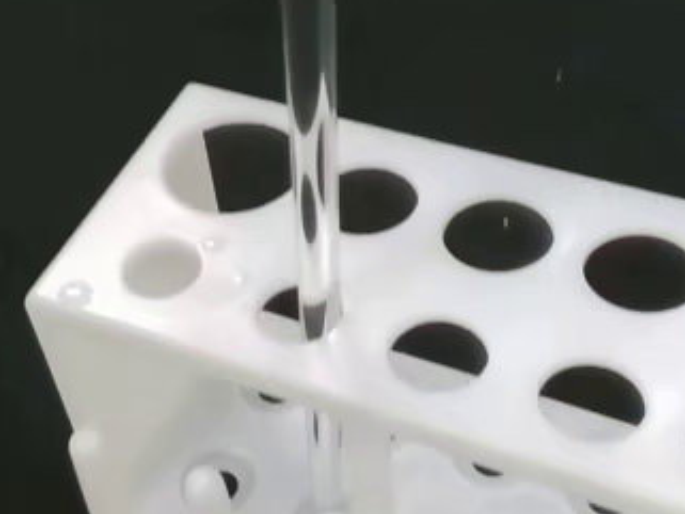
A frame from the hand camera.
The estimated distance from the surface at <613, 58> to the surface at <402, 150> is 169 mm.
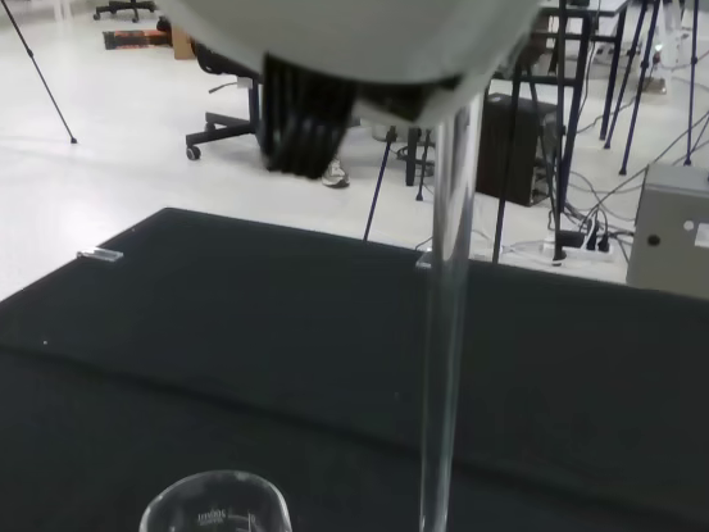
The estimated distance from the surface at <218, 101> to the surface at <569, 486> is 4215 mm.
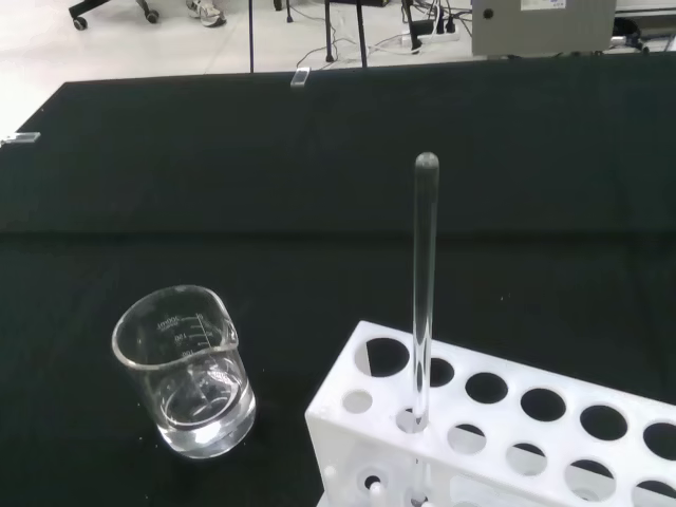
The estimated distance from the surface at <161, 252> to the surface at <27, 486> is 232 mm.
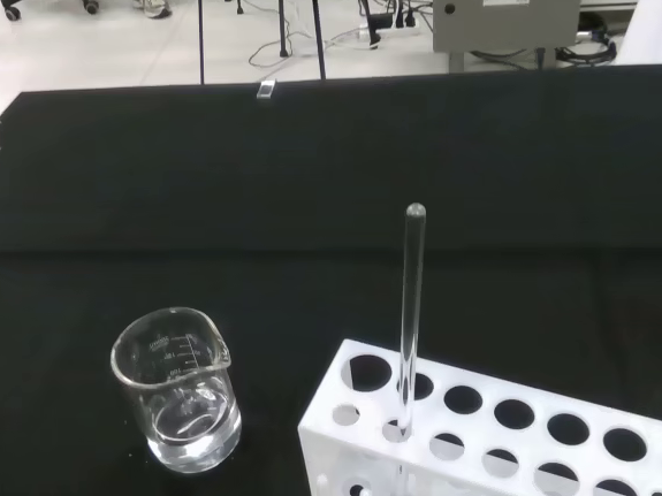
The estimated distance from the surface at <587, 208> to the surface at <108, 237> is 459 mm.
